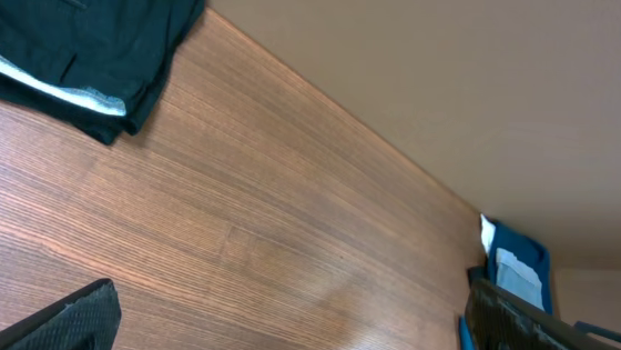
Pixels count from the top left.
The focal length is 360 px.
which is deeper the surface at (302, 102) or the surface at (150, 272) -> The surface at (302, 102).
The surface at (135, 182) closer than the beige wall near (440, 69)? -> Yep.
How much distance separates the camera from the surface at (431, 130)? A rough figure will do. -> 63 centimeters.
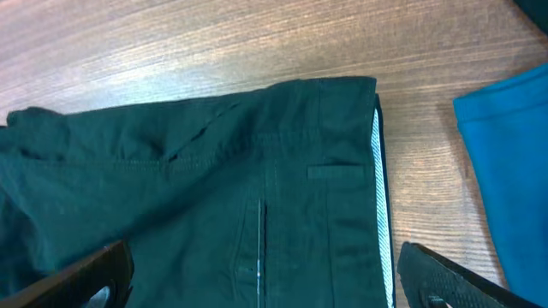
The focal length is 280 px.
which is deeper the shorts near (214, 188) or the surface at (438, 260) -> The shorts near (214, 188).
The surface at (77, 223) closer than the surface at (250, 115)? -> Nope.
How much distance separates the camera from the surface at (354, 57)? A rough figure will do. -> 24 centimeters.
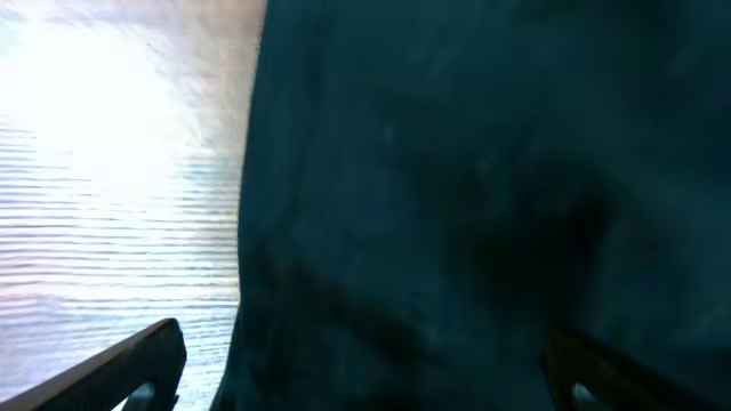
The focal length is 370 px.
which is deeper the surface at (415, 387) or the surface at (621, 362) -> The surface at (415, 387).
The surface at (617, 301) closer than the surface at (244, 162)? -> Nope.
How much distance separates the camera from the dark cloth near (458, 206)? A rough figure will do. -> 15 centimeters.
